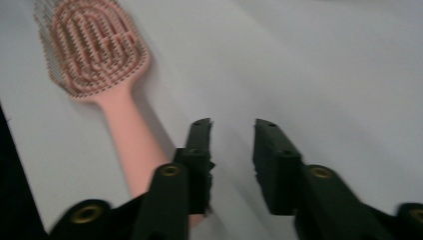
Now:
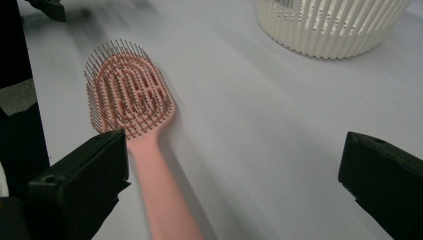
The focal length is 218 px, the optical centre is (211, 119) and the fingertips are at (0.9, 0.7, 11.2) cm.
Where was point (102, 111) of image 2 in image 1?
[64, 63]
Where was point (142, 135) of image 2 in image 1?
[112, 87]
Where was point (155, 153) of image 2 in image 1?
[128, 106]
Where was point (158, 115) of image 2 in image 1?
[129, 65]
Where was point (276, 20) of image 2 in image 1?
out of view
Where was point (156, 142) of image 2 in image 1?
[129, 94]
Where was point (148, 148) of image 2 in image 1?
[120, 101]
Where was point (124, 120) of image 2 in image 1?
[90, 72]
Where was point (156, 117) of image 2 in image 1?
[127, 67]
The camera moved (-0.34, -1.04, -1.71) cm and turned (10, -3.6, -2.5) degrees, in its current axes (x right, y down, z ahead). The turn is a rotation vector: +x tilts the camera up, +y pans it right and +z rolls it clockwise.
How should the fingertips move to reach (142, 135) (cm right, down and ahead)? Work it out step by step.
In image 1: (112, 87)
Lens distortion: small
Without the rotation = (112, 87) rotated by (-10, 3.6, 2.5) degrees = (130, 122)
Disparity in y = 122 − 135 = -13 px
Pixels from centre = 122 − 119 = 3 px
Depth = (focal length × move down − pixels from centre × move ahead) / disparity = (218 × (-1.04) − 3 × (-1.71)) / (-13) = (-226.72 − (-5.13)) / (-13) = -221.59 / (-13) = 17.0 cm
Right of the camera = (x − centre x) × depth / focal length = (142 − 211) × 17.0 / 218 = -5.4 cm
Down from the camera = (y − centre y) × depth / focal length = (135 − 119) × 17.0 / 218 = 1.2 cm
From the fingertips = (right, down, depth) − fingertips = (-5.4, 1.2, 17.0) − (0.9, 0.7, 11.2) = (-6.3, 0.5, 5.8) cm
Would the fingertips close on that exact spot? no
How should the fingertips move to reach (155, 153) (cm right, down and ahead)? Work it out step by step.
In image 1: (128, 106)
Lens distortion: small
Without the rotation = (128, 106) rotated by (-10, 3.6, 2.5) degrees = (143, 141)
Disparity in x = 143 − 155 = -12 px
Pixels from centre = 143 − 211 = -68 px
Depth = (focal length × move right − pixels from centre × move ahead) / disparity = (218 × (-0.34) − (-68) × (-1.71)) / (-12) = (-74.12 − 116.28) / (-12) = -190.4 / (-12) = 15.9 cm
Right of the camera = (x − centre x) × depth / focal length = (155 − 211) × 15.9 / 218 = -4.1 cm
Down from the camera = (y − centre y) × depth / focal length = (153 − 119) × 15.9 / 218 = 2.5 cm
From the fingertips = (right, down, depth) − fingertips = (-4.1, 2.5, 15.9) − (0.9, 0.7, 11.2) = (-5.0, 1.8, 4.7) cm
Would the fingertips close on that exact spot? no
